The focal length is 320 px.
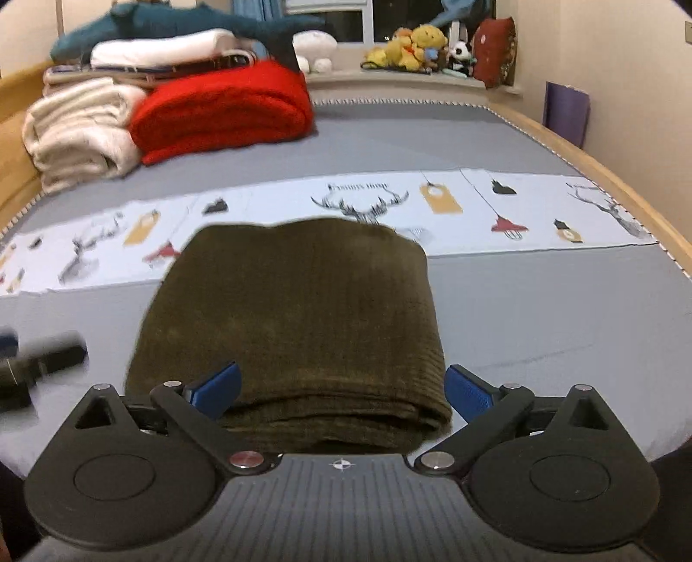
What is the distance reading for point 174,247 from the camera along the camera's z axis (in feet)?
1.763

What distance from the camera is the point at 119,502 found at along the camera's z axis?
0.037 m

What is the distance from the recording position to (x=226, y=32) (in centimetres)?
77.1

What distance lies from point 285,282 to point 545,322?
33.6cm

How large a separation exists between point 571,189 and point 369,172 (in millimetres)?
535

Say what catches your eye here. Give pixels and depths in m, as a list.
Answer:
- grey bed (562, 311): 0.378 m
- red blanket (225, 108): 0.801 m
- olive-brown corduroy pants (299, 320): 0.317 m

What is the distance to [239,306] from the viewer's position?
33.2 cm

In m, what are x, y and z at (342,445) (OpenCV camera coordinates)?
(0.000, 0.129, 0.245)

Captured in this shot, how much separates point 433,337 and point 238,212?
0.477 m

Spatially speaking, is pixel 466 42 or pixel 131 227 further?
pixel 466 42

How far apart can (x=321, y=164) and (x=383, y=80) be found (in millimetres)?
839

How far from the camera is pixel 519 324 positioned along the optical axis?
0.370 metres

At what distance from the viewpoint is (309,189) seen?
665 millimetres

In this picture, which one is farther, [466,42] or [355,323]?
[466,42]

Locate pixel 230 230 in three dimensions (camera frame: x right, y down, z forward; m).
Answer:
(-0.146, -0.077, 0.400)

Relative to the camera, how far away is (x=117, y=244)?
0.562 metres

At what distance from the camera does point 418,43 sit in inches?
49.09

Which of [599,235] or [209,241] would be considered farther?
[599,235]
